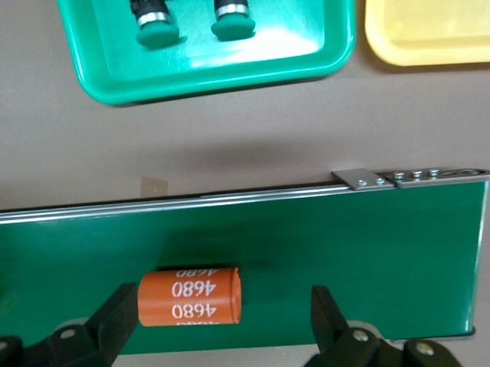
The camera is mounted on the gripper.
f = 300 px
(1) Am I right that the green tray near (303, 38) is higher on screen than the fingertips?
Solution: yes
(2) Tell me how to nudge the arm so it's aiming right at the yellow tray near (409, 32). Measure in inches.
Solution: right by 6.4, up by 7.3
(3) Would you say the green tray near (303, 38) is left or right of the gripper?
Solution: right
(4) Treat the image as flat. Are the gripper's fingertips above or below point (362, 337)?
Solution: above
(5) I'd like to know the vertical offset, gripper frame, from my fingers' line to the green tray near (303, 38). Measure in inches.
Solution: up by 7.2
